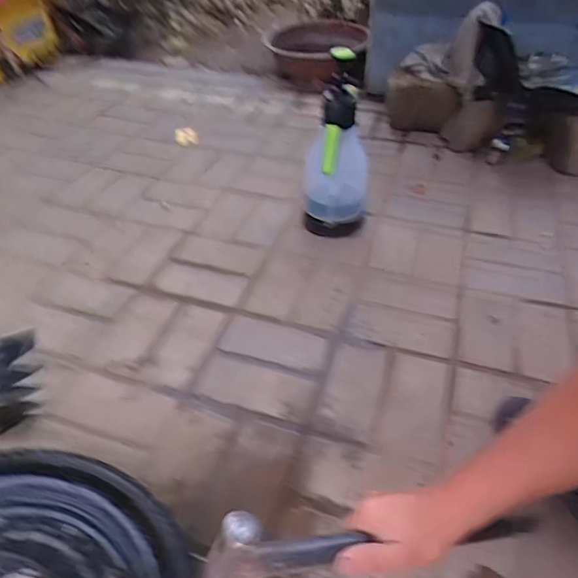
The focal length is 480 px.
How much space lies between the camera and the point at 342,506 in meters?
0.627

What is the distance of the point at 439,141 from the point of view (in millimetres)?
1303

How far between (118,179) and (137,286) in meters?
0.335

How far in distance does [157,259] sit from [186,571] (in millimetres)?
643

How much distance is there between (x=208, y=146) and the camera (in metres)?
1.315

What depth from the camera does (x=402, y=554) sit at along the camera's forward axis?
16.06 inches

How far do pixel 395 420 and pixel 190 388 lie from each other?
322 mm

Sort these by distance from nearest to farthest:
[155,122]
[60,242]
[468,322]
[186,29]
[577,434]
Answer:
[577,434] → [468,322] → [60,242] → [155,122] → [186,29]

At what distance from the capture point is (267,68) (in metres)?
1.641

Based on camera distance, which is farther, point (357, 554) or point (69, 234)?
point (69, 234)

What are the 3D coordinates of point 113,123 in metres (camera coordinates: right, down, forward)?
(-0.492, -0.463, 1.345)

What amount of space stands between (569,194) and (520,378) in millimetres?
562

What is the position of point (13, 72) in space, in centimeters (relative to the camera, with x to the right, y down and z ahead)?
(-90.8, -71.4, 158.0)

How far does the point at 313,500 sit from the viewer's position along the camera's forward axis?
63.3cm

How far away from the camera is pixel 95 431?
0.706m

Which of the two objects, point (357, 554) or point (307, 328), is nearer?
point (357, 554)

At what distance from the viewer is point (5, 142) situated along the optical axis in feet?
4.323

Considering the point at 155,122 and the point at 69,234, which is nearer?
the point at 69,234

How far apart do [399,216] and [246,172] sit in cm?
43.7

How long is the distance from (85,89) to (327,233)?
1.052 m

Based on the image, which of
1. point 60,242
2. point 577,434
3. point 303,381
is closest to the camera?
point 577,434

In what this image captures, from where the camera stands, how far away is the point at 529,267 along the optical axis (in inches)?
38.06

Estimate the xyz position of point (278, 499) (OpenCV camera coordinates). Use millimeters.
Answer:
(-14, 281, 638)
